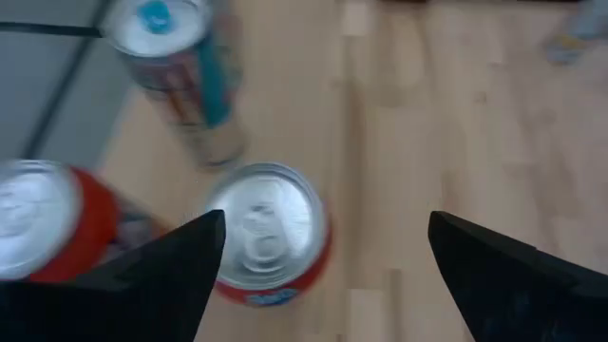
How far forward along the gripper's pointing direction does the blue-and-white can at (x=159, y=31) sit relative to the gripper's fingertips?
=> Approx. 7.2 centimetres
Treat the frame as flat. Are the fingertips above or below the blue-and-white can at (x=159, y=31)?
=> Below
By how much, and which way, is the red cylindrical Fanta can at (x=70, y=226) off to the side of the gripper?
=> Left: 11.2 centimetres
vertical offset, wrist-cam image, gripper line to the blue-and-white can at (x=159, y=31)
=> Up: 7.0 centimetres
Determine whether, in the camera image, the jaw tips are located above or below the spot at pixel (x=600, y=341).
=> Above
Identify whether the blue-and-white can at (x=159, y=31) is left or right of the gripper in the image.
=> Left
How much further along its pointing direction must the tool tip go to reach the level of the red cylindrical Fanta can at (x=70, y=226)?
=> Approx. 1.9 centimetres
